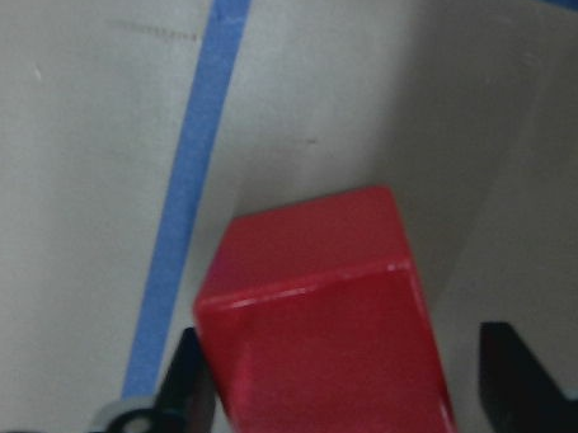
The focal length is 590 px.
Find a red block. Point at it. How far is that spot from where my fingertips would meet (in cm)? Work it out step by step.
Where the fingertips would meet: at (343, 350), depth ≈ 16.0 cm
Red block: at (315, 333), depth ≈ 12.5 cm
Ahead = object depth - fingertip depth = 12.5 - 16.0 = -3.5 cm
Right of the fingertips ≈ -0.9 cm
Down from the fingertips ≈ -1.6 cm
Straight-line distance = √(ahead² + right² + down²) = √((-3.5)² + (-0.9)² + (-1.6)²) = 4.0 cm
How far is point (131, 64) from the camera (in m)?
0.162
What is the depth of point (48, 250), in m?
0.177
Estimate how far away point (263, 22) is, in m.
0.158
